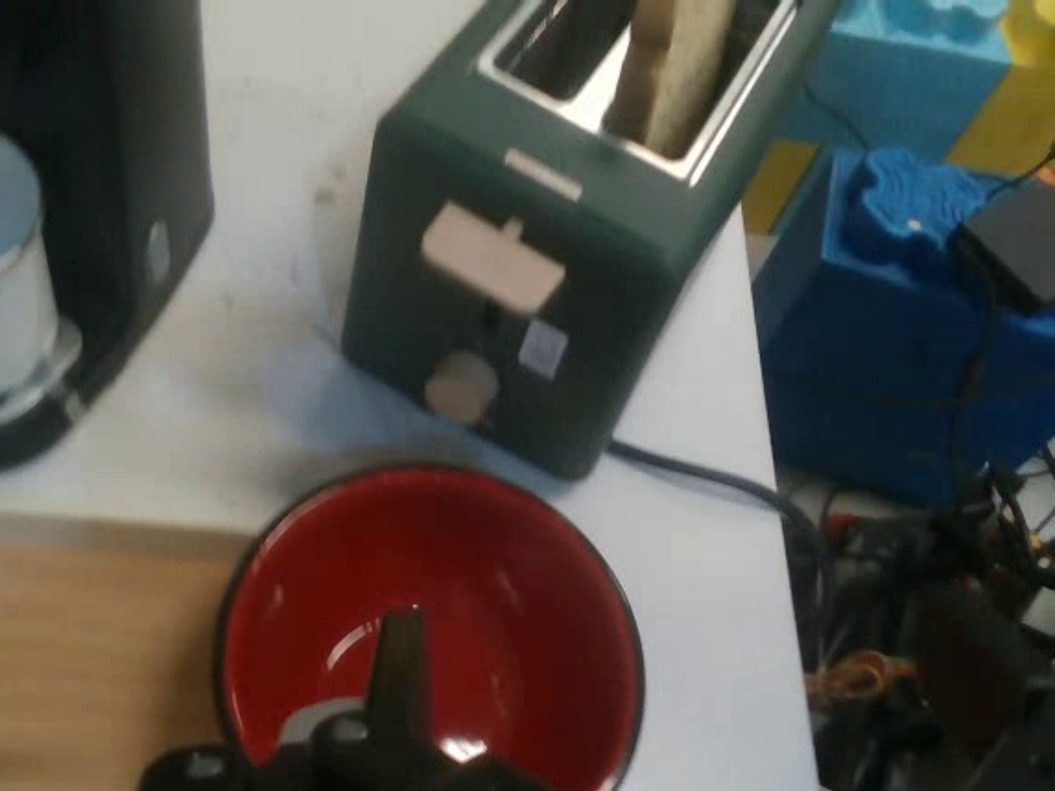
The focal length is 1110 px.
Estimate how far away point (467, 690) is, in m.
0.445
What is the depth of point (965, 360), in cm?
100.6
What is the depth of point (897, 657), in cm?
78.4
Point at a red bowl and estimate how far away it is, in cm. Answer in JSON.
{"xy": [535, 677], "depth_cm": 44.0}
